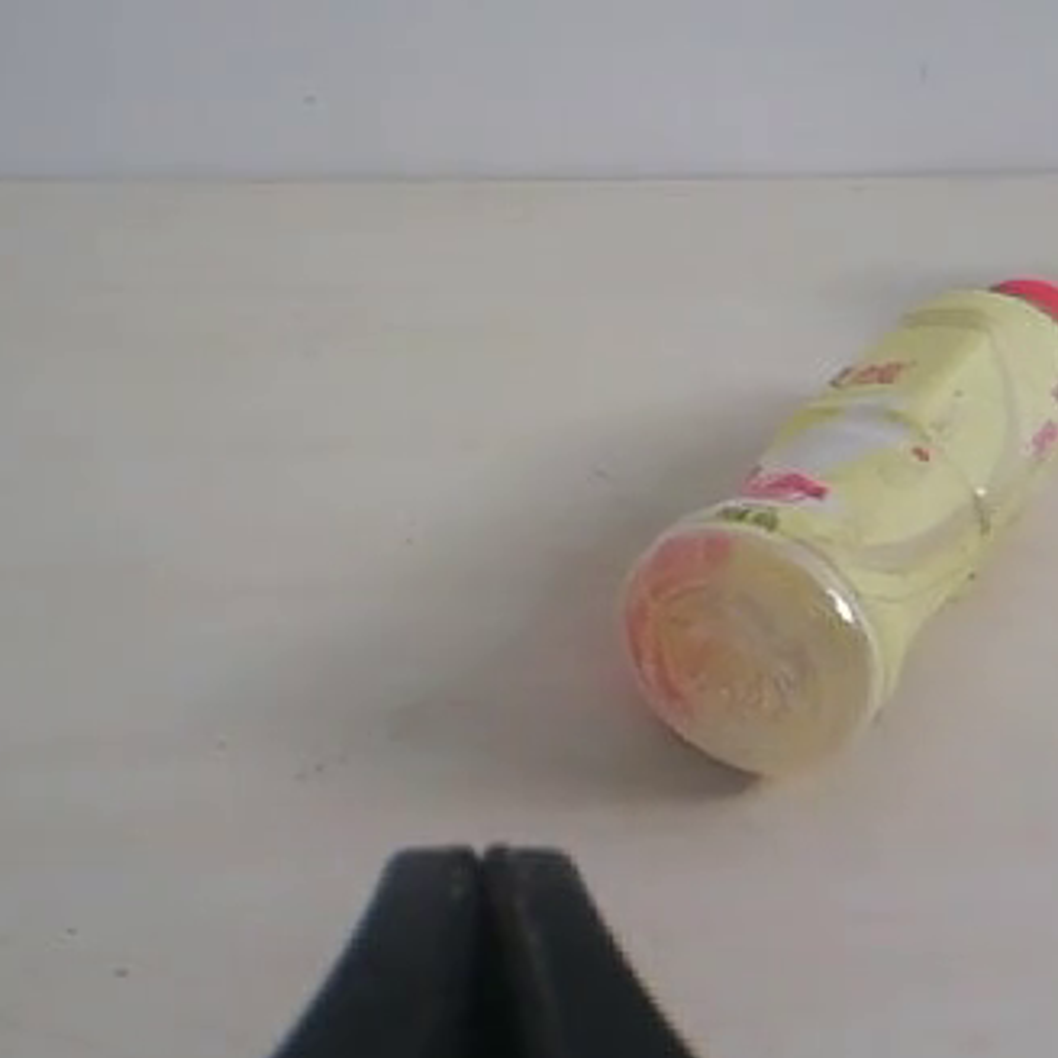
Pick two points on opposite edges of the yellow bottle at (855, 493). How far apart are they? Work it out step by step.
Actual size ~ 5.8 cm
Edges: (785, 423), (953, 592)
Apparent size = sqrt((953 - 785)**2 + (592 - 423)**2) = 238 px
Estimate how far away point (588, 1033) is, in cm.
8.8
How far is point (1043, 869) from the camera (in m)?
0.352
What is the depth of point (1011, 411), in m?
0.402
